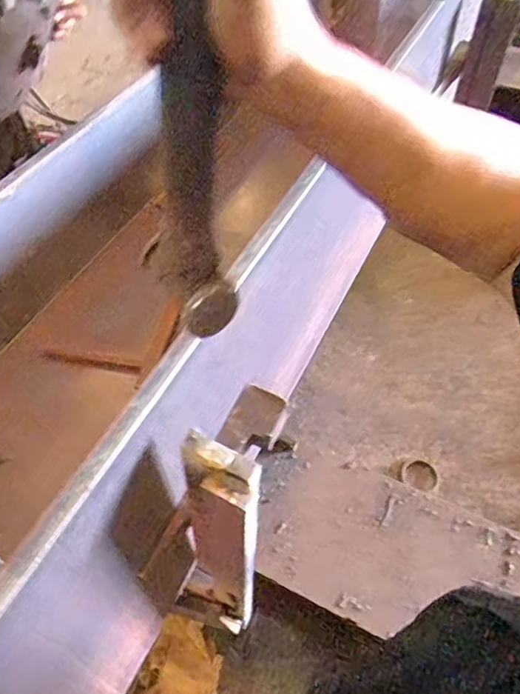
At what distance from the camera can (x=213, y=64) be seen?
25.6cm

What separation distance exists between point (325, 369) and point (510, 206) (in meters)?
1.55

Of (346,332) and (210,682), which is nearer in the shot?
(210,682)

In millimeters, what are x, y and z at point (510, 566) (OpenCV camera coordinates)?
(480, 423, 1101)

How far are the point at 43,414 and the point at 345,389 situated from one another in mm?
1139

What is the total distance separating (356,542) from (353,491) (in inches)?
4.10

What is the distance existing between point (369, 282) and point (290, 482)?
0.85 m

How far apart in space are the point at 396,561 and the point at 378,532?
0.06 meters

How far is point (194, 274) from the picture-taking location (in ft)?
1.30

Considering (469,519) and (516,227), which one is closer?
(516,227)

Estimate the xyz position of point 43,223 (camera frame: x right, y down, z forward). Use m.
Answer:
(-0.285, -0.163, 0.679)

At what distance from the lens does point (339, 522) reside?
113.5 centimetres

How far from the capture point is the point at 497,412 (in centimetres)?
177.6

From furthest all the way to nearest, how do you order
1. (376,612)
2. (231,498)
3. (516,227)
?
(376,612)
(231,498)
(516,227)

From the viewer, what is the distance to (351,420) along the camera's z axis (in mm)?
1706

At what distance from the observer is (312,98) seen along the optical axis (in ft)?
0.93

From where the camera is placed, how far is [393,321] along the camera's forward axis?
189.5 cm

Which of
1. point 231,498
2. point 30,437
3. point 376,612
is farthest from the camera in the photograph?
point 376,612

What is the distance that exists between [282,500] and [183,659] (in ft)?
1.64

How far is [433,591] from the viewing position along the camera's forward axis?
106.5cm

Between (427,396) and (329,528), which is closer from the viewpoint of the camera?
(329,528)

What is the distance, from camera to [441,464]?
1.63 m

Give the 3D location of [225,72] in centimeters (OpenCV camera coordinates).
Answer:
(-1.7, -13.4, 25.9)
